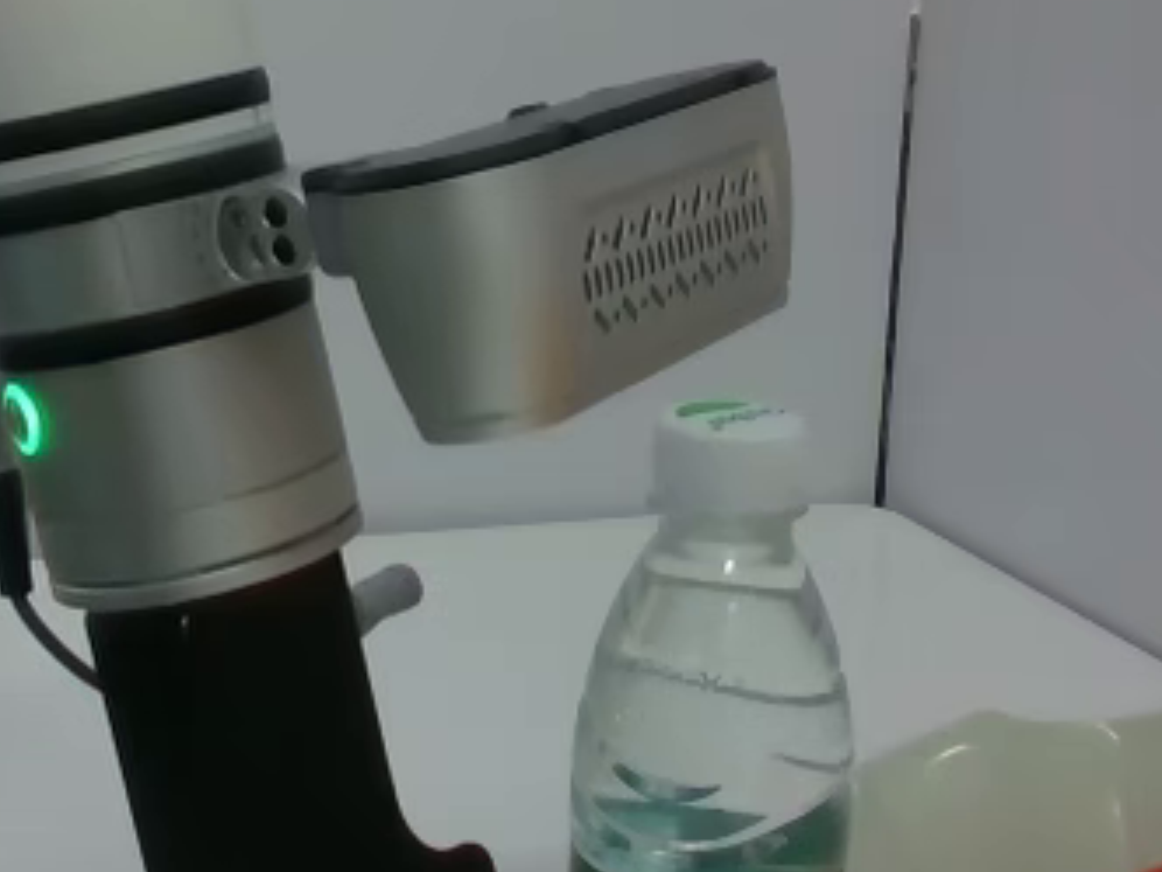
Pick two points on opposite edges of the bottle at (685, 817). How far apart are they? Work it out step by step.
Physical span: about 5.8 cm
Endpoints: (570, 813), (846, 823)
Span in pixels = sqrt((846 - 570)^2 + (823 - 813)^2) = 276 px
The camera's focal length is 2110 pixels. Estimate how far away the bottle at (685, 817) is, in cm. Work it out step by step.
Distance = focal length * physical span / span in pixels = 2110 * 5.8 / 276 = 44.3 cm
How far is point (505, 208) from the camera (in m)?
0.355
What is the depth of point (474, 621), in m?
0.843
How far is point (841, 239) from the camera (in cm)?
97.7
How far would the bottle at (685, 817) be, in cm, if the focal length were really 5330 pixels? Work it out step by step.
Distance = focal length * physical span / span in pixels = 5330 * 5.8 / 276 = 112.0 cm
